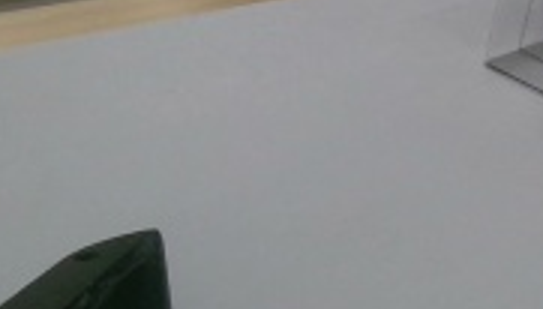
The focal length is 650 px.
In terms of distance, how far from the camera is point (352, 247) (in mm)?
260

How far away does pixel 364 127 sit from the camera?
340mm

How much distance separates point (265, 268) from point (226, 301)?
2.1 centimetres

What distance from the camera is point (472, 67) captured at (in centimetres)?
40.9

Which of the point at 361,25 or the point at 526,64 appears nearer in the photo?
the point at 526,64

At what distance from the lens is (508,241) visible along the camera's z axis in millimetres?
263

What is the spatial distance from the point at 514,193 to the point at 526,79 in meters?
0.125

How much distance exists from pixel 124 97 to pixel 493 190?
19.2cm

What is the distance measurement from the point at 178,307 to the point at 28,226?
0.073 metres

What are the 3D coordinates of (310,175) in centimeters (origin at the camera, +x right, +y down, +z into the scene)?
(1.9, 1.0, 30.2)

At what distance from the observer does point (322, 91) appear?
372 millimetres

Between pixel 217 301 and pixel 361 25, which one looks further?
pixel 361 25

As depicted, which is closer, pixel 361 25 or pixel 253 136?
pixel 253 136

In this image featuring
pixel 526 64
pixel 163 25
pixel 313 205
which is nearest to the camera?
pixel 313 205

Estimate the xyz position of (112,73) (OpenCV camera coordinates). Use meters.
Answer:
(-0.082, -0.042, 0.377)

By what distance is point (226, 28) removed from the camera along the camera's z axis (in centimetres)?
43.9

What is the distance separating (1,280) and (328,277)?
0.113m

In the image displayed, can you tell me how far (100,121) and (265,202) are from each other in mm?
99

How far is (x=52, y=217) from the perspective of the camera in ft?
0.898

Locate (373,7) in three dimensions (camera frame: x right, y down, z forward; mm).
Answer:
(77, -109, 488)

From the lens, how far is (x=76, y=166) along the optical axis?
303 mm

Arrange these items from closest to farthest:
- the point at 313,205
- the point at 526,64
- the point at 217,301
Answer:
1. the point at 217,301
2. the point at 313,205
3. the point at 526,64

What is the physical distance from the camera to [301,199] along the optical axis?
287 mm
